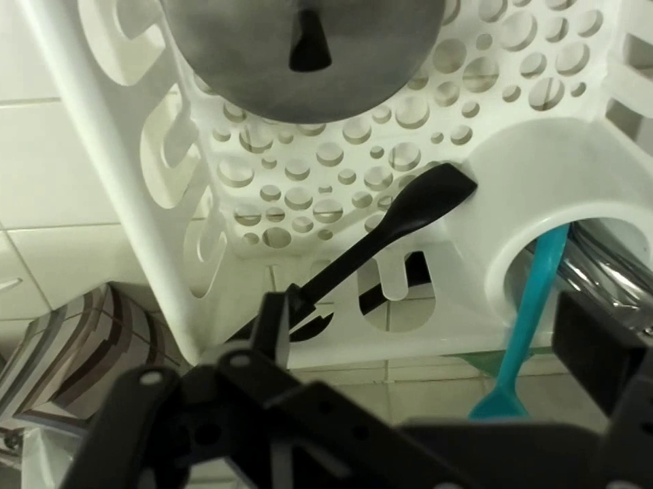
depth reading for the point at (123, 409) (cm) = 9.6
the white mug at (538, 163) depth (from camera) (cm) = 34.1
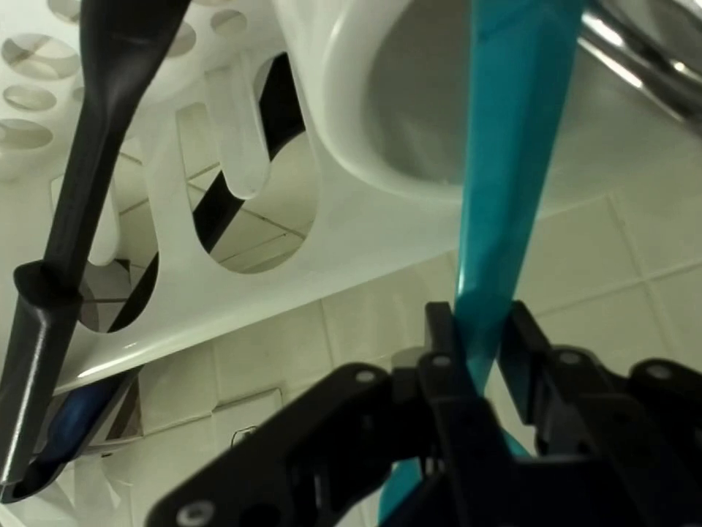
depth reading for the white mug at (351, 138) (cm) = 12.9
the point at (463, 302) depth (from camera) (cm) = 14.0
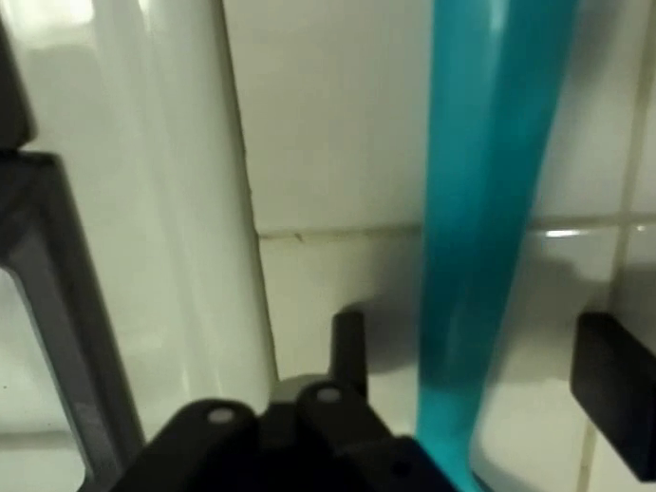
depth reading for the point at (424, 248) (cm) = 14.6
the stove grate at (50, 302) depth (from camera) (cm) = 16.9
